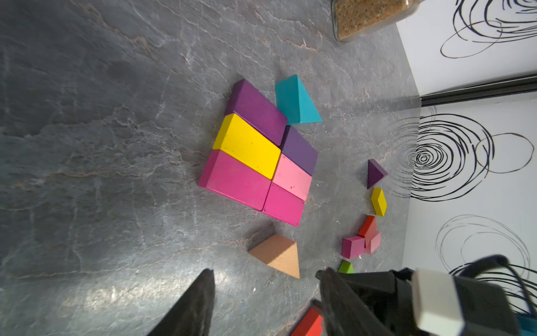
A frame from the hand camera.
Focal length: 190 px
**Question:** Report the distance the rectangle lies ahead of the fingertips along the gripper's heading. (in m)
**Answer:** 0.087

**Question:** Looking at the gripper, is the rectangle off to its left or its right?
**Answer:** left

